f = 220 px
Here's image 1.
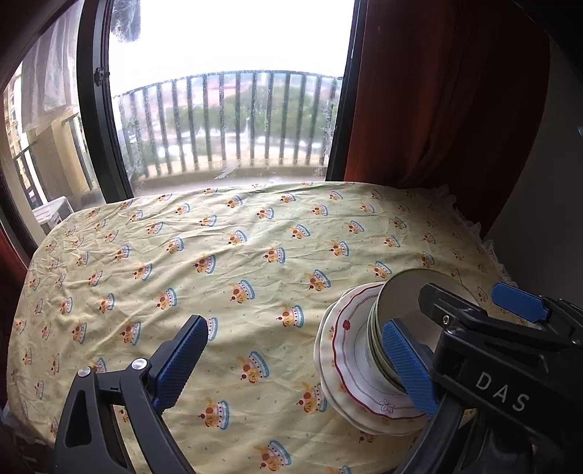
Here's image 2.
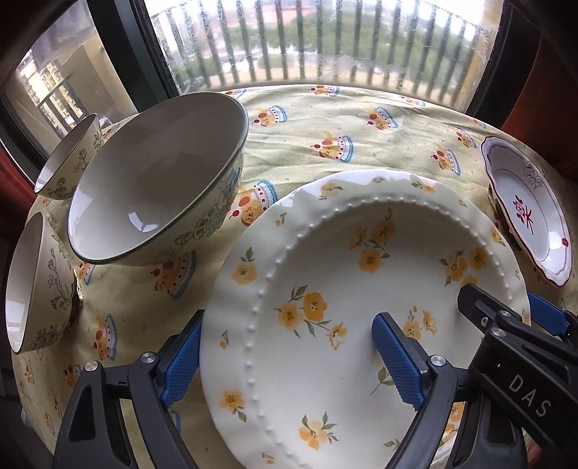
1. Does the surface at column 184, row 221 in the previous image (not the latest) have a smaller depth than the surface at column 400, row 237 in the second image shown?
No.
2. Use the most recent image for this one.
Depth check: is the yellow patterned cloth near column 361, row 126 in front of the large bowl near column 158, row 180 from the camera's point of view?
No.
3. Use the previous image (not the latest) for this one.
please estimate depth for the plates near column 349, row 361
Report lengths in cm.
About 22.2 cm.
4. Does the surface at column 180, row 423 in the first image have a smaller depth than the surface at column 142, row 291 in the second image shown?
No.
